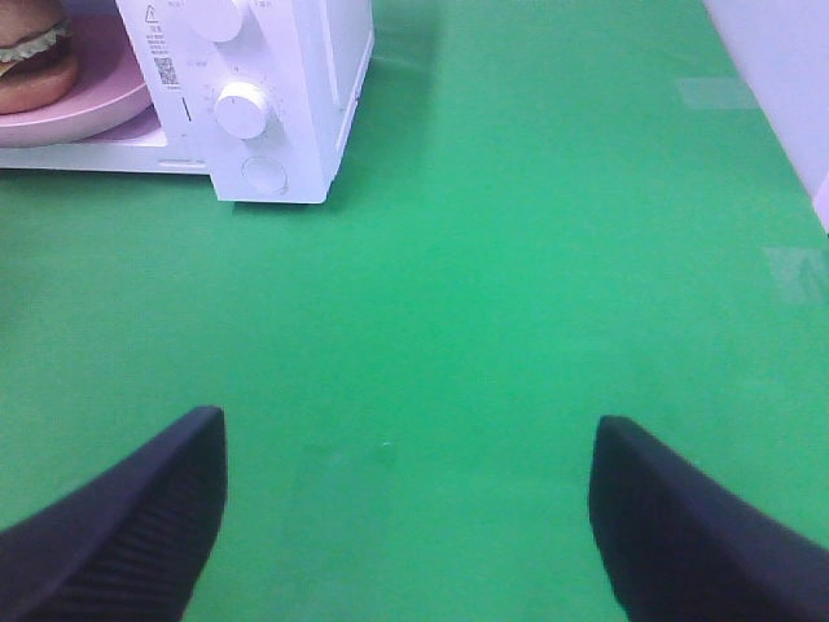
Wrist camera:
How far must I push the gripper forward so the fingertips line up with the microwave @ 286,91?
37.6 cm
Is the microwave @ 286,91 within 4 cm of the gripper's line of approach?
no
